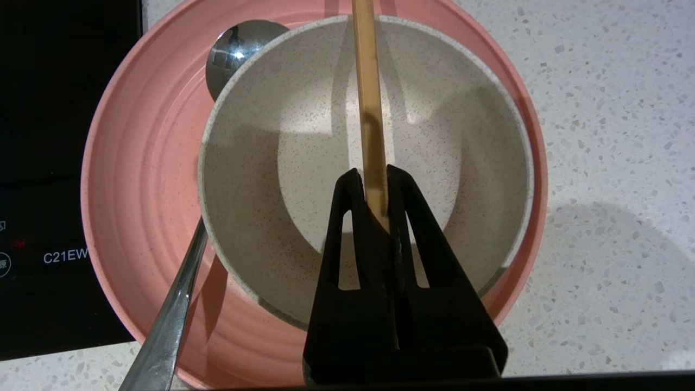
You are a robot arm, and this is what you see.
Not the pixel distance, the real one: how far is the surface at (479, 163) from the surface at (128, 244)? Use cm.
16.2
Not the pixel distance, the real one: how far is the wide pink plate at pixel (136, 178) from the round cream-white speckled bowl at pixel (304, 163)? Use cm.
8.1
Not the pixel distance, the real one: how far is the surface at (643, 328) from the speckled countertop at pixel (613, 163)? Use cm.
8.2
Not the pixel distance, the real one: how far is the surface at (614, 212) from the surface at (447, 110)? Use cm.
10.3
Not the pixel distance, the real one: how far is the surface at (97, 219) from the surface at (580, 163)? Use cm.
23.4
What's the camera depth reading for the round cream-white speckled bowl at pixel (304, 163)? Use cm.
17.5
